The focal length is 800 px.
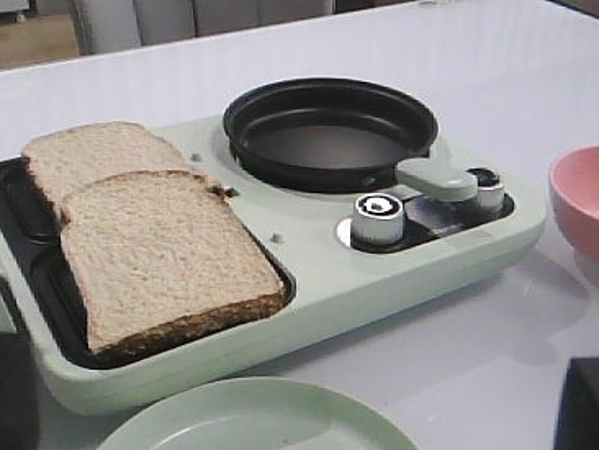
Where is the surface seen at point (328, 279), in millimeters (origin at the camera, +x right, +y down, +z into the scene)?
(17, 32, 476)

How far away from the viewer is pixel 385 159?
610 millimetres

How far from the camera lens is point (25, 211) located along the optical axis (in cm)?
53.4

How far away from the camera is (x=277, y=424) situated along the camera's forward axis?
44.9 cm

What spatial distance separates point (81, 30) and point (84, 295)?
0.958 m

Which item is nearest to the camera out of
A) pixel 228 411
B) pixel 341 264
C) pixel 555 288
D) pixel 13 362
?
pixel 13 362

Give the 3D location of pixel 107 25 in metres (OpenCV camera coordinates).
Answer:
(-0.315, -0.328, 1.318)

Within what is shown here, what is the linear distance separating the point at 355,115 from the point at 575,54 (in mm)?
423

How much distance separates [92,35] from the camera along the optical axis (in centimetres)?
129.6

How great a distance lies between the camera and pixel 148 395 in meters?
0.429

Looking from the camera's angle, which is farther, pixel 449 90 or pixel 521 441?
pixel 449 90

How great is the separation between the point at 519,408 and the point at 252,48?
2.020 ft

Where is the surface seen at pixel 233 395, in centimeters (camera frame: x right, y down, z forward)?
(-3.7, 9.5, 45.0)

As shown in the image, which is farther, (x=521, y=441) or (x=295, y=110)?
(x=295, y=110)

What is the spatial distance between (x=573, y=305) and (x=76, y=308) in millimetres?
330

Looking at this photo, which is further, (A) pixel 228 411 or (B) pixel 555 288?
(B) pixel 555 288

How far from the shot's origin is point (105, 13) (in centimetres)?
131.2

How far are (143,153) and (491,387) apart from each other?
28.4cm

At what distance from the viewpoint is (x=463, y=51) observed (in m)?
0.969

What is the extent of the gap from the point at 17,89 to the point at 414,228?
0.508 m

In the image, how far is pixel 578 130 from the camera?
2.597 ft

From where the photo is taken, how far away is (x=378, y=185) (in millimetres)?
564

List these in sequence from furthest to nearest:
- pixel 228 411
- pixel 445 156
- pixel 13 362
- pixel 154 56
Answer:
pixel 154 56 > pixel 445 156 > pixel 228 411 > pixel 13 362
